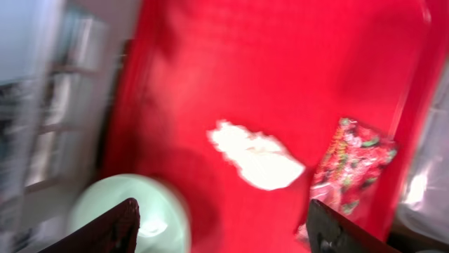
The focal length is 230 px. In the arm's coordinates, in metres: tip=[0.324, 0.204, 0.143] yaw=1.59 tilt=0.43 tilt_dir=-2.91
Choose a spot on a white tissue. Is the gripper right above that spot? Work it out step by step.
White tissue: pixel (256, 153)
Where the gripper would land: (236, 157)
Offset right in the image ≈ 0.020 m
Offset up in the image ≈ 0.006 m
Image right, in the arm's axes = (cos(yaw), sin(yaw)) = (cos(1.59), sin(1.59)) = (-0.019, 1.000)
Image up, in the arm's axes = (-sin(yaw), cos(yaw)) = (-1.000, -0.019)
Move = offset right · image right + offset up · image up = 0.020 · (-0.019, 1.000) + 0.006 · (-1.000, -0.019) = (-0.006, 0.020) m
New position = tip + move = (0.324, 0.204) + (-0.006, 0.020) = (0.318, 0.224) m
Distance to move = √((-0.006)² + 0.020²) = 0.021 m
Lined up (within 0.02 m)? 0.021 ≥ 0.02, so no
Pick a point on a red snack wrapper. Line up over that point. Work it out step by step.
Red snack wrapper: pixel (362, 151)
Where the gripper would land: (236, 157)
Offset right in the image ≈ 0.125 m
Offset up in the image ≈ 0.009 m
Image right, in the arm's axes = (cos(yaw), sin(yaw)) = (cos(1.59), sin(1.59)) = (-0.019, 1.000)
Image up, in the arm's axes = (-sin(yaw), cos(yaw)) = (-1.000, -0.019)
Move = offset right · image right + offset up · image up = 0.125 · (-0.019, 1.000) + 0.009 · (-1.000, -0.019) = (-0.011, 0.125) m
New position = tip + move = (0.324, 0.204) + (-0.011, 0.125) = (0.313, 0.329) m
Distance to move = √((-0.011)² + 0.125²) = 0.125 m
Lined up before moving (within 0.02 m)? 0.125 ≥ 0.02, so no
